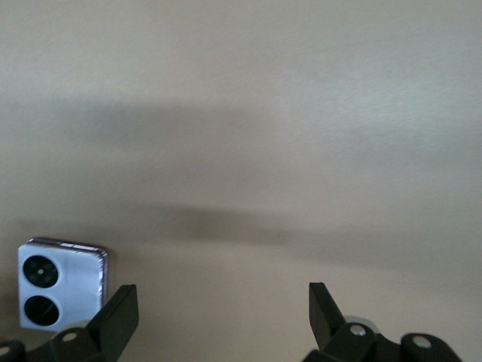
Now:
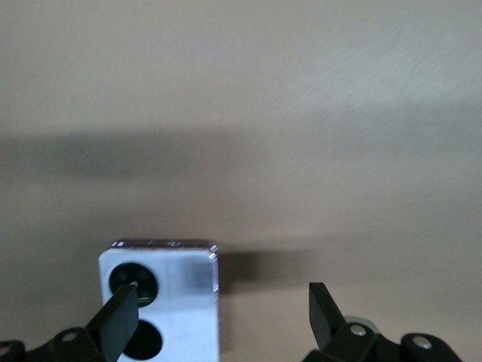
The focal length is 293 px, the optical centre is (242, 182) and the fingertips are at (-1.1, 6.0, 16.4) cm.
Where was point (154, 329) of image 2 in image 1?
[53, 305]
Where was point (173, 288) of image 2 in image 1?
[69, 277]
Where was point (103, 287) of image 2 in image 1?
[19, 271]
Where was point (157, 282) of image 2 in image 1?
[58, 272]
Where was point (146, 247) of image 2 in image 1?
[54, 246]
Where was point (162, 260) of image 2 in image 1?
[62, 257]
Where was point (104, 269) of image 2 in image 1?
[21, 257]
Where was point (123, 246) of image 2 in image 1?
[37, 243]
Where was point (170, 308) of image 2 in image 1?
[65, 291]
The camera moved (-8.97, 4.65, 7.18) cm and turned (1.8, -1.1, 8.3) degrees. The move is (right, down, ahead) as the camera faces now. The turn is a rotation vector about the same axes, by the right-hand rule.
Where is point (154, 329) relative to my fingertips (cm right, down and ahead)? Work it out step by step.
In image 1: (53, 305)
Lens distortion: small
Without the rotation = (53, 305) rotated by (-1.8, 1.1, -8.3) degrees = (78, 340)
Disparity in x = 78 - 154 = -76 px
Pixels from centre = 78 - 242 = -164 px
Depth = (focal length · move right - pixels from centre · move ahead) / disparity = (293 · (-8.97) - (-164) · 7.18) / (-76) = (-2628.21 - (-1177.52)) / (-76) = -1450.69 / (-76) = 19.1 cm
Right of the camera = (x - centre x) · depth / focal length = (154 - 242) · 19.1 / 293 = -5.7 cm
Down from the camera = (y - centre y) · depth / focal length = (329 - 182) · 19.1 / 293 = 9.6 cm
Offset = (right, down, depth) - fingertips = (-5.7, 9.6, 19.1) - (-1.1, 6.0, 16.4) = (-4.6, 3.6, 2.7) cm
Between the fingers? no
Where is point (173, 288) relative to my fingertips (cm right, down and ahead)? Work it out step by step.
In image 1: (69, 277)
Lens distortion: small
Without the rotation = (69, 277) rotated by (-1.8, 1.1, -8.3) degrees = (91, 310)
Disparity in x = 91 - 173 = -82 px
Pixels from centre = 91 - 242 = -151 px
Depth = (focal length · move right - pixels from centre · move ahead) / disparity = (293 · (-8.97) - (-151) · 7.18) / (-82) = (-2628.21 - (-1084.18)) / (-82) = -1544.03 / (-82) = 18.8 cm
Right of the camera = (x - centre x) · depth / focal length = (173 - 242) · 18.8 / 293 = -4.4 cm
Down from the camera = (y - centre y) · depth / focal length = (288 - 182) · 18.8 / 293 = 6.8 cm
Offset = (right, down, depth) - fingertips = (-4.4, 6.8, 18.8) - (-1.1, 6.0, 16.4) = (-3.3, 0.8, 2.4) cm
Between the fingers? no
